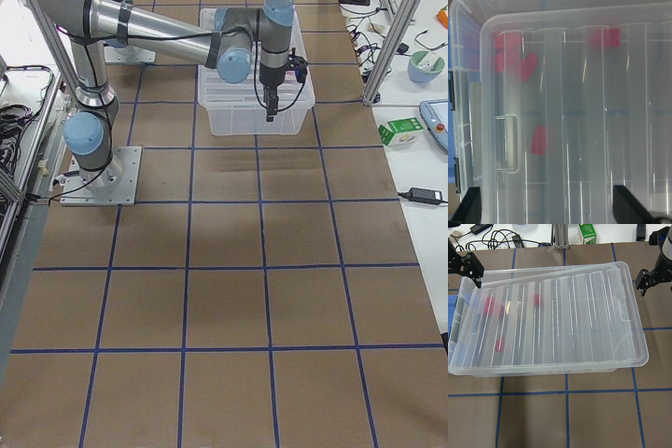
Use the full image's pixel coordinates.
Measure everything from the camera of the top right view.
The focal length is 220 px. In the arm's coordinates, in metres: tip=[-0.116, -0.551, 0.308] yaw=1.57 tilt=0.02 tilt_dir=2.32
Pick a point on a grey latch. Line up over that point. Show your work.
Grey latch: pixel (452, 95)
Where the gripper would land: (533, 125)
Gap right in the image ≈ -0.114 m
Gap up in the image ≈ 0.070 m
Image right, in the arm's axes = (cos(yaw), sin(yaw)) = (cos(1.57), sin(1.57)) = (0.001, 1.000)
Image up, in the arm's axes = (-sin(yaw), cos(yaw)) = (-1.000, 0.001)
Move = gap right × image right + gap up × image up = -0.114 × (0.001, 1.000) + 0.070 × (-1.000, 0.001) = (-0.070, -0.114) m
Goal = tip + move = (-0.116, -0.551) + (-0.070, -0.114) = (-0.186, -0.665) m
Distance to move = √((-0.070)² + (-0.114)²) = 0.134 m
Lined up before moving (within 0.02 m)? 0.134 ≥ 0.02, so no
